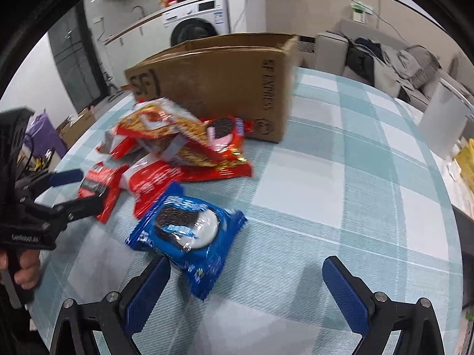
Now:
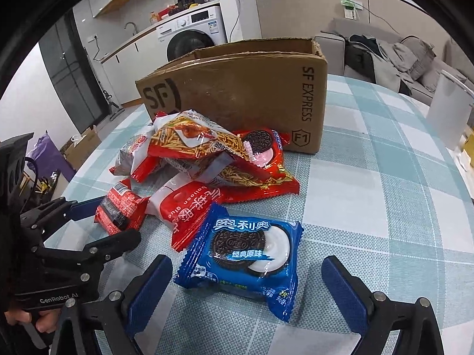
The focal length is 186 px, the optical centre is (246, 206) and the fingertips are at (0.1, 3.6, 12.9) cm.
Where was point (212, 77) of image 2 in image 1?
[187, 69]
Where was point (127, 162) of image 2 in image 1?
[109, 142]
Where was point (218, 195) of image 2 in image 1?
[177, 173]
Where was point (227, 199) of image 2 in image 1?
[187, 178]
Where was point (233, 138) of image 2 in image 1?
[193, 123]
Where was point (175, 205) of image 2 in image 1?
[140, 179]
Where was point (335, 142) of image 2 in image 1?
[304, 133]
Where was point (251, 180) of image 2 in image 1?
[206, 161]
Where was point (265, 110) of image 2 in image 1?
[231, 99]
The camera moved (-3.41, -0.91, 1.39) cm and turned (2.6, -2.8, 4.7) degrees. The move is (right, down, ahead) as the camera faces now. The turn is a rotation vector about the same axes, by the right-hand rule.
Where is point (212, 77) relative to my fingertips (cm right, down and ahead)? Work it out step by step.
Same point in image 1: (187, 69)
Lens distortion: too large to triangulate
Depth ≈ 14.2 cm
Right of the camera ≈ -3.2 cm
Down from the camera ≈ -12.3 cm
Offset = (right, down, depth) - fingertips = (-3.2, -12.3, 14.2) - (0.1, 3.6, 12.9) = (-3.3, -15.9, 1.3) cm
Between the fingers? no
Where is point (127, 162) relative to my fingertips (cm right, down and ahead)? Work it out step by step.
Same point in image 1: (109, 142)
Lens distortion: too large to triangulate
Depth ≈ 17.3 cm
Right of the camera ≈ -13.5 cm
Down from the camera ≈ -5.0 cm
Offset = (right, down, depth) - fingertips = (-13.5, -5.0, 17.3) - (0.1, 3.6, 12.9) = (-13.6, -8.6, 4.4) cm
Between the fingers? no
